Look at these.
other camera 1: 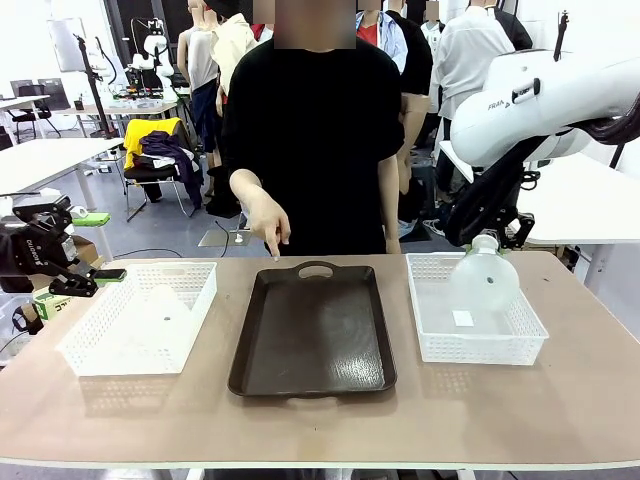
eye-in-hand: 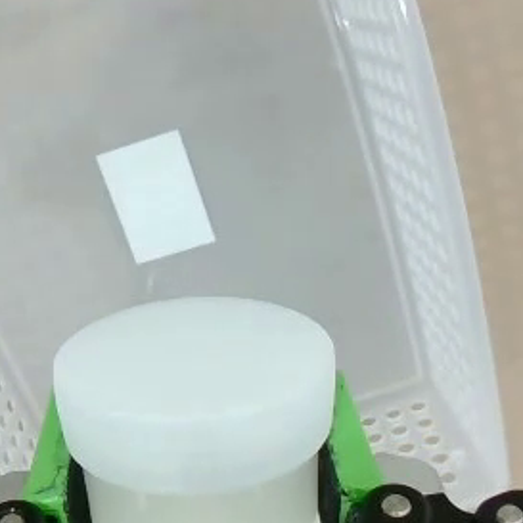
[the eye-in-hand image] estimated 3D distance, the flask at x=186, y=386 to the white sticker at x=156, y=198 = 7 in.
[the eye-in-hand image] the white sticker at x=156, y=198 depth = 11 in.
